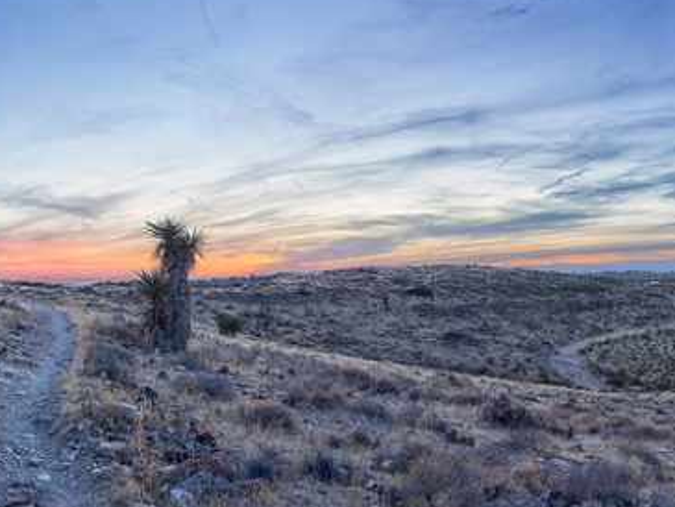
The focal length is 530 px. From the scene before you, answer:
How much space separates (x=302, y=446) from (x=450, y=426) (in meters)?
5.97

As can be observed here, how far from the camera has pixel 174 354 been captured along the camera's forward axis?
19.6 metres

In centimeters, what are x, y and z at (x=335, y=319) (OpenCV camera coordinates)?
(-26, 665, 5203)

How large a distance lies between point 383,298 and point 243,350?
39644mm

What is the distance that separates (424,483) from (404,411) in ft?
22.5

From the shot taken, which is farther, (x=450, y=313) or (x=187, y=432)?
(x=450, y=313)

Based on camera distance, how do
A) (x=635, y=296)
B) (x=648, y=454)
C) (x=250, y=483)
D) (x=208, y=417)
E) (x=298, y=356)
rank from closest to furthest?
(x=250, y=483) → (x=208, y=417) → (x=648, y=454) → (x=298, y=356) → (x=635, y=296)

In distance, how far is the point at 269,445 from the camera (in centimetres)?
1051

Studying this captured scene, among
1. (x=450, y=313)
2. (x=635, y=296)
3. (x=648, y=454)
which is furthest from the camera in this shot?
(x=635, y=296)

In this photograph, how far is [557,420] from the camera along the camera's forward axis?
1819 cm

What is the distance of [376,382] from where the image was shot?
67.0 ft

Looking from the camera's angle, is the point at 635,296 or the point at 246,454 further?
the point at 635,296

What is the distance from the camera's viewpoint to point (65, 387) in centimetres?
1142

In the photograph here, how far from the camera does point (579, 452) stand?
14343 mm

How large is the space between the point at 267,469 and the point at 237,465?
22.0 inches

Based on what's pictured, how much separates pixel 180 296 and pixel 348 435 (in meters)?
11.7

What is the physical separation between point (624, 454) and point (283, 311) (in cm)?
4115

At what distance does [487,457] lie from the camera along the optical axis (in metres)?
11.9

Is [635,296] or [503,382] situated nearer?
[503,382]

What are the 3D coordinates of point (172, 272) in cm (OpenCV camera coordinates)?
(-693, 87, 2185)

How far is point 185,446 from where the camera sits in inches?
366

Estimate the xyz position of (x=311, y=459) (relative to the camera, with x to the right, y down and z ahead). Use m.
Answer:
(-0.50, 3.91, 9.71)

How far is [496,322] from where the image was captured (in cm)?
5660
